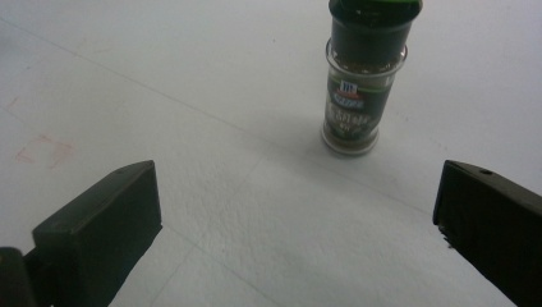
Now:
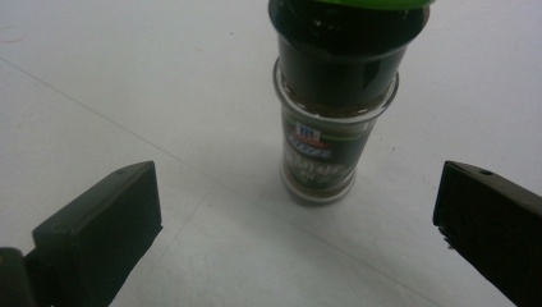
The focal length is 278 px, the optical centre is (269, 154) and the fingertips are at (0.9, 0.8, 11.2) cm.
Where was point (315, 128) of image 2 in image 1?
[354, 82]
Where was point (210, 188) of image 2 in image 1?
[267, 148]
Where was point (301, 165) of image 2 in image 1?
[340, 118]
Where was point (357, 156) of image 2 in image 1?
[381, 109]
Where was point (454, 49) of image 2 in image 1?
[454, 47]
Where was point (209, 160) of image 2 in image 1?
[264, 129]
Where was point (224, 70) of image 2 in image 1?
[270, 67]
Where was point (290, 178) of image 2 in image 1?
[330, 135]
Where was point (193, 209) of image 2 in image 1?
[256, 161]
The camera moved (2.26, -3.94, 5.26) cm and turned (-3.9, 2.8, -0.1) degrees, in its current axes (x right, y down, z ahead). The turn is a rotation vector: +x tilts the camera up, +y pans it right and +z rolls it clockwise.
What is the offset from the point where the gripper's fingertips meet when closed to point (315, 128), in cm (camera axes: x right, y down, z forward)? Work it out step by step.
Match in image 1: (354, 82)
Lens distortion: small
Corrected for the turn = (354, 82) rotated by (3.9, -2.8, 0.1) degrees = (341, 63)
Disparity in y = 63 − 128 = -65 px
Pixels from centre = 63 − 154 = -91 px
Depth = (focal length × move down − pixels from centre × move ahead) ÷ disparity = (278 × (-3.94) − (-91) × 5.26) ÷ (-65) = (-1095.32 − (-478.66)) ÷ (-65) = -616.66 ÷ (-65) = 9.5 cm
Right of the camera = (x − centre x) × depth ÷ focal length = (315 − 269) × 9.5 ÷ 278 = 1.6 cm
Down from the camera = (y − centre y) × depth ÷ focal length = (128 − 154) × 9.5 ÷ 278 = -0.9 cm
Offset = (right, down, depth) − fingertips = (1.6, -0.9, 9.5) − (0.9, 0.8, 11.2) = (0.7, -1.7, -1.7) cm
Between the fingers? no
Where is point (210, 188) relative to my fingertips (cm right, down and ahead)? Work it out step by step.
Match in image 1: (267, 148)
Lens distortion: small
Corrected for the turn = (267, 148) rotated by (3.9, -2.8, 0.1) degrees = (253, 129)
Disparity in y = 129 − 188 = -59 px
Pixels from centre = 129 − 154 = -25 px
Depth = (focal length × move down − pixels from centre × move ahead) ÷ disparity = (278 × (-3.94) − (-25) × 5.26) ÷ (-59) = (-1095.32 − (-131.5)) ÷ (-59) = -963.82 ÷ (-59) = 16.3 cm
Right of the camera = (x − centre x) × depth ÷ focal length = (210 − 269) × 16.3 ÷ 278 = -3.5 cm
Down from the camera = (y − centre y) × depth ÷ focal length = (188 − 154) × 16.3 ÷ 278 = 2.0 cm
Offset = (right, down, depth) − fingertips = (-3.5, 2.0, 16.3) − (0.9, 0.8, 11.2) = (-4.4, 1.2, 5.1) cm
Between the fingers? no
